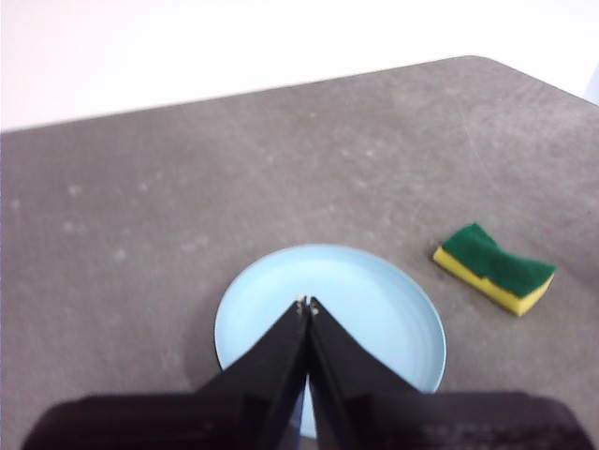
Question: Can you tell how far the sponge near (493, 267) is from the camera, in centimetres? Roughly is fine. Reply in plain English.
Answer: I'd estimate 44 centimeters.

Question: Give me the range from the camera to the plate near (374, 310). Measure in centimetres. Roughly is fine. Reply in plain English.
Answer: About 42 centimeters from the camera.

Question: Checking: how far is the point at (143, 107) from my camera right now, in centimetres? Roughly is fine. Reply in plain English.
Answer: Its depth is about 72 centimeters.

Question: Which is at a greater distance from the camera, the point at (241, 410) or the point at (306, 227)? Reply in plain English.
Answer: The point at (306, 227) is the more distant one.

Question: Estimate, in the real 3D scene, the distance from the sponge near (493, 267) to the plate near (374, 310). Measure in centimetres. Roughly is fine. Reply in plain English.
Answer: Roughly 13 centimeters.

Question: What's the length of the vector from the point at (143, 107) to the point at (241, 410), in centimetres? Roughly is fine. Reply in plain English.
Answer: The distance is about 76 centimeters.

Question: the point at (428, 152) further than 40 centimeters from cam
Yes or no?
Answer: Yes.

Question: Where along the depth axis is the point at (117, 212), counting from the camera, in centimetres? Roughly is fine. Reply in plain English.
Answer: The depth is 51 centimeters.

